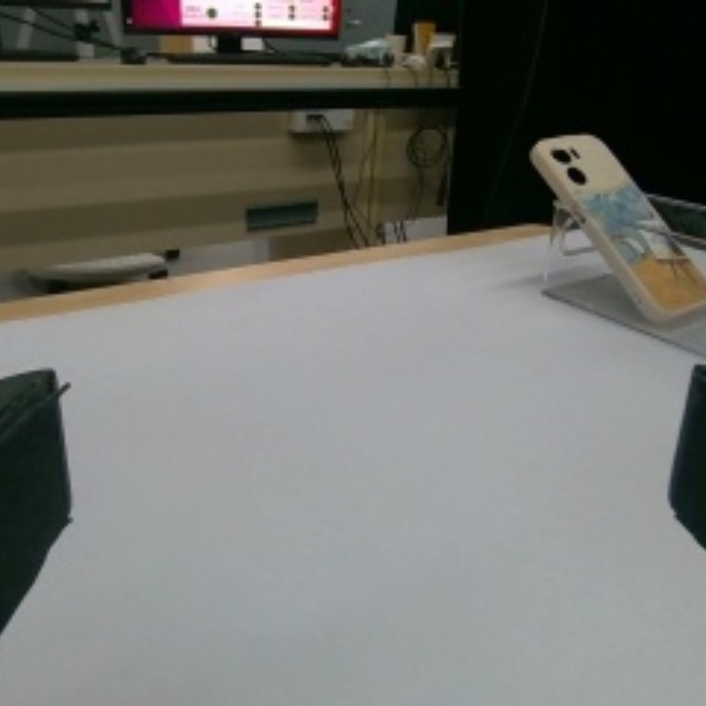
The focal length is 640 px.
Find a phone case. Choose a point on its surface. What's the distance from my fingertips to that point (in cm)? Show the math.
Where the fingertips would meet: pixel (356, 394), depth: about 11.4 cm
Phone case: pixel (660, 277), depth: about 45.6 cm
Forward = object depth - fingertip depth = 45.6 - 11.4 = 34.2 cm
Right of the fingertips: about 24.7 cm
Down from the fingertips: about -6.1 cm
Distance = sqrt(forward^2 + right^2 + down^2) = sqrt(34.2^2 + 24.7^2 + (-6.1)^2) = 42.6 cm
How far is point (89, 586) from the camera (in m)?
0.225
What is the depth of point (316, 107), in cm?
126.6
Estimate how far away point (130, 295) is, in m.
0.542
